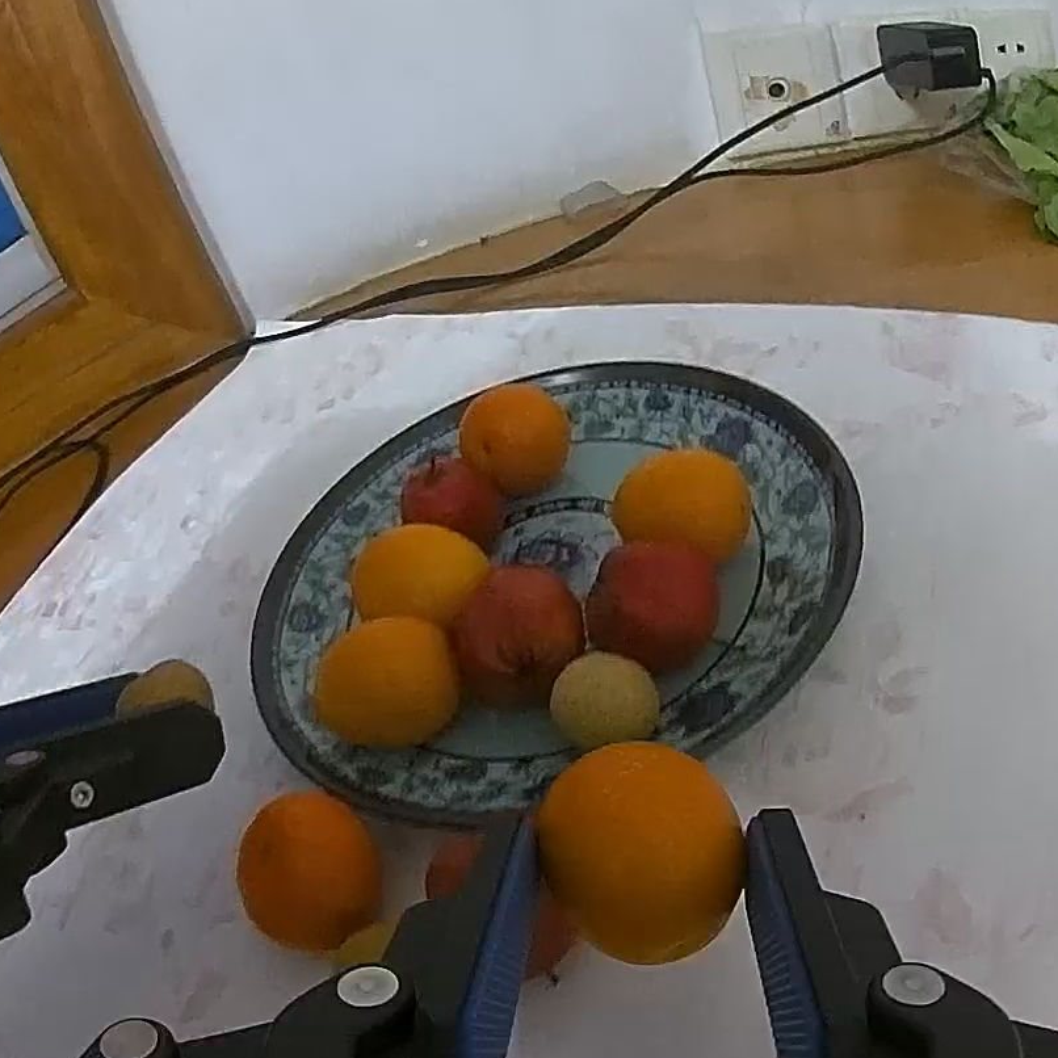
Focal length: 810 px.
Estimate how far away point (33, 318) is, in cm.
39.5
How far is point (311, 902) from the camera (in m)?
0.152
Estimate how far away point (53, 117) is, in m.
0.307
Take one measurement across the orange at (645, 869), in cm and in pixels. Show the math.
True size ~ 3.4 cm
Opposite edges: (624, 743), (661, 964)
Size in pixels = sqrt((661 - 624)**2 + (964 - 743)**2) = 224 px
